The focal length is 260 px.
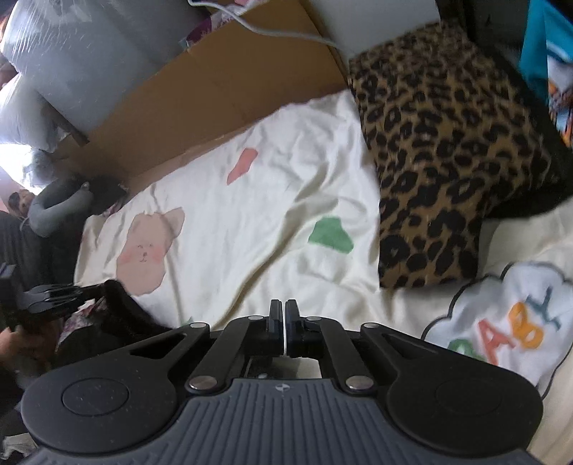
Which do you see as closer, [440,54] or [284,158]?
[440,54]

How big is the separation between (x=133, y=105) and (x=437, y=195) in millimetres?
667

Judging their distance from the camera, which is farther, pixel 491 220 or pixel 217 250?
pixel 217 250

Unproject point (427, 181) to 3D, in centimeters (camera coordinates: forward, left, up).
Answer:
(19.6, -12.2, 5.1)

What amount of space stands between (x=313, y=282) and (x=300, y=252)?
42 mm

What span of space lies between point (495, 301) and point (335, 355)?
19.3 cm

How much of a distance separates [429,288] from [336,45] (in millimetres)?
384

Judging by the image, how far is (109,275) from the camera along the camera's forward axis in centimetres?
49.4

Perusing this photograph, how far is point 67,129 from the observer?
1.960 feet

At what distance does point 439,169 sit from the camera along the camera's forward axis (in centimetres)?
19.1

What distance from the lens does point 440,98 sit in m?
0.199

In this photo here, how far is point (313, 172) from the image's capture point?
338mm

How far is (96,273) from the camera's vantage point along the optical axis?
20.69 inches

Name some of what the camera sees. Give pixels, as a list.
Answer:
- grey neck pillow [54, 211]
- black cloth [122, 308]

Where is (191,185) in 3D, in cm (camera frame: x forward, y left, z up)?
(49.1, 17.9, 11.2)

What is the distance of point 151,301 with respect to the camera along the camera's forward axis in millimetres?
385

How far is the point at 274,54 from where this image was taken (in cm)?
37.1

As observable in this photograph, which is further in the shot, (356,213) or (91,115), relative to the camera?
(91,115)
